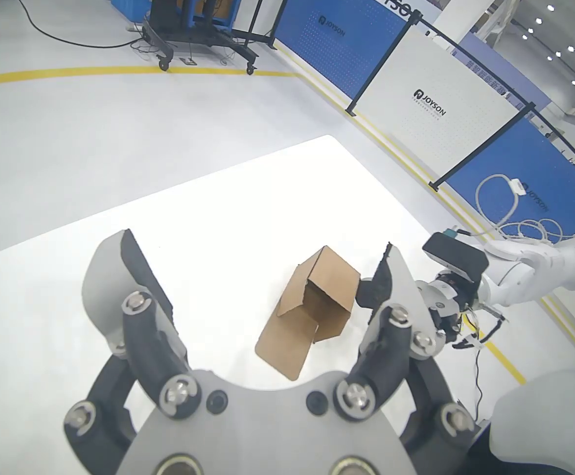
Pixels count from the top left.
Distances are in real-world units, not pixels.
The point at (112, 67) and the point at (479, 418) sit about 3.20m from each other.
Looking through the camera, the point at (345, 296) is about 0.35m away.
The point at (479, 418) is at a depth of 1.31m.
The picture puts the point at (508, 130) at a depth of 2.37m.
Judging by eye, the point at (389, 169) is 2.65m from the camera.
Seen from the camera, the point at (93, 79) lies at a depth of 1.28m.
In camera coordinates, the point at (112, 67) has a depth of 1.43m.
